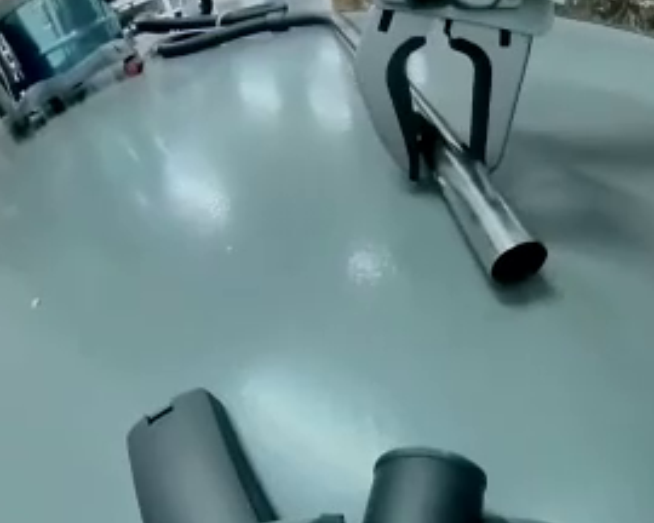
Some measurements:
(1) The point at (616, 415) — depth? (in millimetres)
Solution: Roughly 119 mm from the viewpoint.
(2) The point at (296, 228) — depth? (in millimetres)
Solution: Roughly 268 mm from the viewpoint.
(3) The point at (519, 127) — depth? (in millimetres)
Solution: Roughly 324 mm from the viewpoint.
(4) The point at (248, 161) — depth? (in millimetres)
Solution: Roughly 372 mm from the viewpoint.
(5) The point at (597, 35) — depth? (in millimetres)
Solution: Roughly 610 mm from the viewpoint.
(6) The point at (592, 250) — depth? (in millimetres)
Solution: Roughly 192 mm from the viewpoint.
